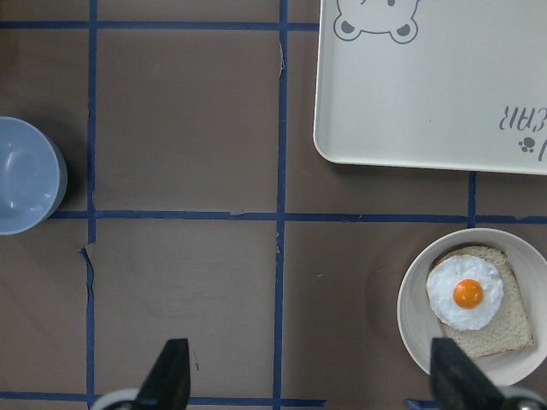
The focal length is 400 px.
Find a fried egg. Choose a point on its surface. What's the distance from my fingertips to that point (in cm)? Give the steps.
Where the fingertips would meet: at (306, 348), depth ≈ 16.0 cm
Fried egg: at (464, 285), depth ≈ 47.1 cm
Forward = object depth − fingertip depth = 47.1 − 16.0 = 31.1 cm
Right of the fingertips ≈ 21.2 cm
Down from the fingertips ≈ 3.7 cm
Straight-line distance = √(forward² + right² + down²) = √(31.1² + 21.2² + 3.7²) = 37.8 cm
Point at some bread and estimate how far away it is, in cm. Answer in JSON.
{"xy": [508, 332], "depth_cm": 48.2}
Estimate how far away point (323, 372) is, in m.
0.51
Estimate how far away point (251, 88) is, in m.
0.50
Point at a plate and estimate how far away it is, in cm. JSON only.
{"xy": [508, 367], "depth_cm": 48.6}
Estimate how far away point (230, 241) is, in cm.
50.4
